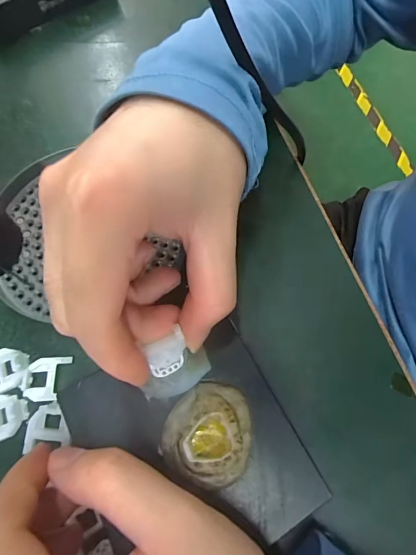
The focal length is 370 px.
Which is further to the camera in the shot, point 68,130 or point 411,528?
point 68,130

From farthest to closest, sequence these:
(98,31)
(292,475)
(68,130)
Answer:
(98,31), (68,130), (292,475)

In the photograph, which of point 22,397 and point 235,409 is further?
point 22,397

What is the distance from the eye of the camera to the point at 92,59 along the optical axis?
0.30 metres

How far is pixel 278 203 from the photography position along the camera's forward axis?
247mm

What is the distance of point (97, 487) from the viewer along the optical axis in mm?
149

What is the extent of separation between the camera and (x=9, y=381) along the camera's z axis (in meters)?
0.21

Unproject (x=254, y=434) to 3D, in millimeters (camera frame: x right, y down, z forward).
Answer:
(23, 74, 187)

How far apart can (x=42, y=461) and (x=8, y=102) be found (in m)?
0.25

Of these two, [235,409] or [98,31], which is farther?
[98,31]

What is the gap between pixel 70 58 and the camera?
0.30m

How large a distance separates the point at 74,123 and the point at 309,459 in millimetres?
264

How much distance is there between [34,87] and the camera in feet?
0.95

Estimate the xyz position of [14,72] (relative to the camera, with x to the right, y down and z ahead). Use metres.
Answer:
(-0.152, -0.164, 0.293)

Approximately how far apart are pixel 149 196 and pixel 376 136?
1.35 m

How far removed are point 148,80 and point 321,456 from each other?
190 mm

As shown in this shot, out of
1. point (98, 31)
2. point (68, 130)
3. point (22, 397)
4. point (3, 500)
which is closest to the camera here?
point (3, 500)

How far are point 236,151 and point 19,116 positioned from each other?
8.32 inches

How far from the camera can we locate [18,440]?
0.21 meters

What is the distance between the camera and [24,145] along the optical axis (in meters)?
0.27

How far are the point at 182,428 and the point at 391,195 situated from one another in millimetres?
325

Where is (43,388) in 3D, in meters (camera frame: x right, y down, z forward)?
(-0.085, 0.057, 0.212)

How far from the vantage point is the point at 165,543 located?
13.8 cm
